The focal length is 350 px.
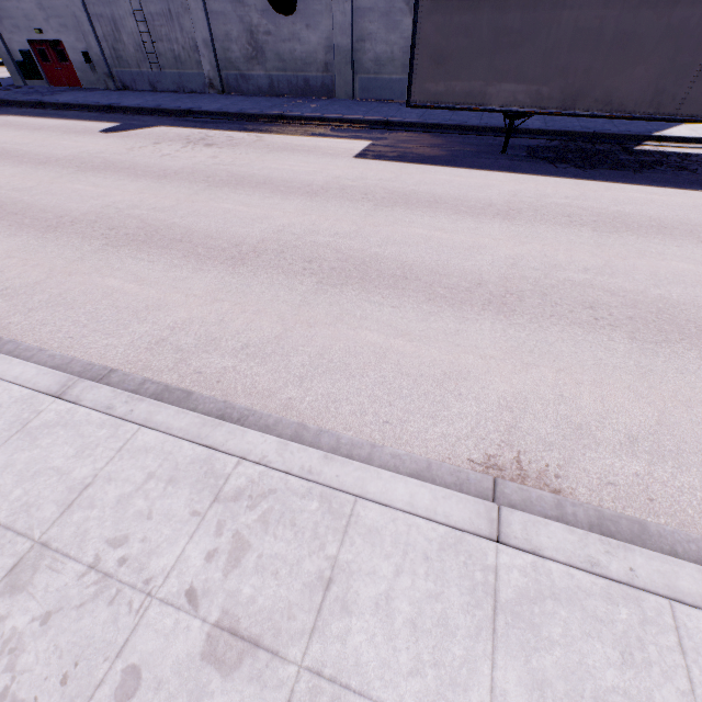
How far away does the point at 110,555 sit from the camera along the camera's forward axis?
295 centimetres

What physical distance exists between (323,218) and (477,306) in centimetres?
450

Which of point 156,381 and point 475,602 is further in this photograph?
point 156,381

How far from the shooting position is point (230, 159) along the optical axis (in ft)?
39.3

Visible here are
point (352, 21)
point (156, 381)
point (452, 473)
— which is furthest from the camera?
point (352, 21)

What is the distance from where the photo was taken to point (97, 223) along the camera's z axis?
8398 millimetres

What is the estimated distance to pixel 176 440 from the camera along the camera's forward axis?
3.74 m

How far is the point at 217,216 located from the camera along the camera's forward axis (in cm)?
858

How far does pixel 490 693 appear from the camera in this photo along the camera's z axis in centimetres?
232

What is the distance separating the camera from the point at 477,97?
11141 millimetres

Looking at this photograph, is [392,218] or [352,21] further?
[352,21]

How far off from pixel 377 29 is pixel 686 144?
45.4 ft

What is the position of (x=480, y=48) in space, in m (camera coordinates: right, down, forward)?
(3.84, -8.94, 10.38)

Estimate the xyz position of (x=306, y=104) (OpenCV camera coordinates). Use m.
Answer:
(-2.24, -12.42, 17.70)

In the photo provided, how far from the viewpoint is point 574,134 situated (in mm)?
13180

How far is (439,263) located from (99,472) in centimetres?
610

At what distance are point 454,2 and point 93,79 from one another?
2464 cm

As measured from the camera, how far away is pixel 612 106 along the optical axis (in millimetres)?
10188

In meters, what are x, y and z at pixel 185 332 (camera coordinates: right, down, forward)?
(-2.55, -0.28, 5.43)

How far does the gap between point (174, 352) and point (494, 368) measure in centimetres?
454

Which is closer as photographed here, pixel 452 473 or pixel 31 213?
pixel 452 473

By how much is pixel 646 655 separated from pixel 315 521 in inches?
100

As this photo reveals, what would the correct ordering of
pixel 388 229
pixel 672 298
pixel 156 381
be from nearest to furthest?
pixel 156 381 < pixel 672 298 < pixel 388 229
